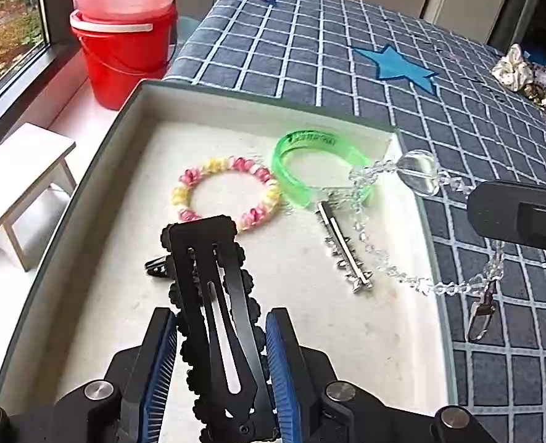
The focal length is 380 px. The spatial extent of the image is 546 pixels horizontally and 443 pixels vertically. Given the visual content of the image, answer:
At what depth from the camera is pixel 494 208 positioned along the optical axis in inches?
4.51

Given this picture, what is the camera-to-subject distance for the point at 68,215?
17.8cm

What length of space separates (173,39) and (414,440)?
1.264 meters

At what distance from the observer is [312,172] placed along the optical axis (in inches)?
10.93

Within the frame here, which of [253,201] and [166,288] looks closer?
[166,288]

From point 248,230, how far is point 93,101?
1169mm

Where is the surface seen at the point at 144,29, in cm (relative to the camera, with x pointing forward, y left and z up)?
(91.1, 33.9, 53.2)

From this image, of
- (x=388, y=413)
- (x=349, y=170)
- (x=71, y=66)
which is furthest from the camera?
(x=71, y=66)

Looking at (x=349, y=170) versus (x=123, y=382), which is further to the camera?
(x=349, y=170)

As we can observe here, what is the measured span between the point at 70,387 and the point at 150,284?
0.072 meters

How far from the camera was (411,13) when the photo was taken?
134.1 centimetres

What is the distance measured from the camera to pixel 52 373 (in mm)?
152

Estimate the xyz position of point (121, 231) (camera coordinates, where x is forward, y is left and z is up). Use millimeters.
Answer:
(215, 90, -6)

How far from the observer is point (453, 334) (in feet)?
0.719

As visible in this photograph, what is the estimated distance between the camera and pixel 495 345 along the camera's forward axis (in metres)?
0.220

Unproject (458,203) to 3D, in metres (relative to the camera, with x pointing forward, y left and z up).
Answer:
(0.299, -0.160, 0.015)

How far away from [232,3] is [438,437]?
0.551 metres

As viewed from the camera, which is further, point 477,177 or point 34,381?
point 477,177

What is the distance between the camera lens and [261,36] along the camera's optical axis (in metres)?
0.427

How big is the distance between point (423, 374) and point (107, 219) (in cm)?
20.6

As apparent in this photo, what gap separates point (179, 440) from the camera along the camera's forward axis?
150 mm

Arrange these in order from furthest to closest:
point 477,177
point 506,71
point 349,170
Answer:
point 506,71 > point 477,177 > point 349,170

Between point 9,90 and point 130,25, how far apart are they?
398 millimetres
